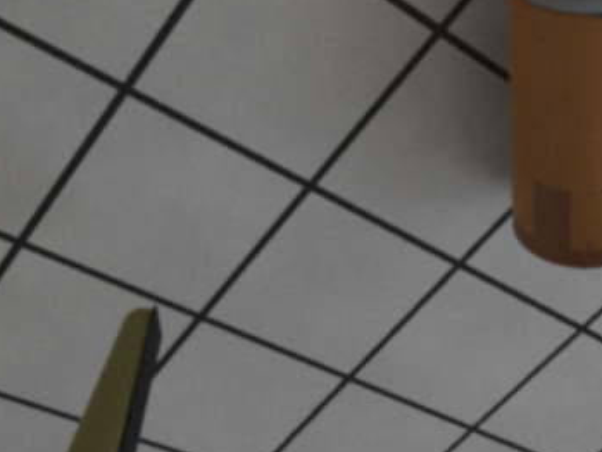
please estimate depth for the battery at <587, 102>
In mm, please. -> approx. 136 mm
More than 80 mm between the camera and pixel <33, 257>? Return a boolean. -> true
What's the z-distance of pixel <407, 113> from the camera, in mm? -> approx. 163 mm
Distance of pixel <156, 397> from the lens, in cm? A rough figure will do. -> approx. 20 cm
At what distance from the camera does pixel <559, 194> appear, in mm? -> approx. 149 mm
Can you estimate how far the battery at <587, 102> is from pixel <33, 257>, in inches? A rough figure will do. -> approx. 4 in
